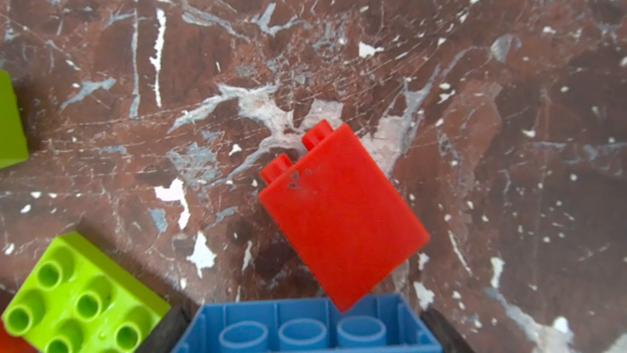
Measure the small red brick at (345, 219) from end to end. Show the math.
Real span ≈ 3.9 cm
Endpoints: (300, 159), (387, 276)
Apparent span = √((387 - 300)² + (276 - 159)²) = 146 px
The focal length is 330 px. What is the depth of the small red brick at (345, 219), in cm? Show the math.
Depth = focal length · real span / apparent span = 330 · 3.9 / 146 = 8.8 cm
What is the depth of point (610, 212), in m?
0.123
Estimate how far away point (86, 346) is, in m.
0.111
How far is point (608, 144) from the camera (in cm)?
12.5
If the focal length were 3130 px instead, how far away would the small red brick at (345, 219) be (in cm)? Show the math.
Depth = focal length · real span / apparent span = 3130 · 3.9 / 146 = 83.6 cm
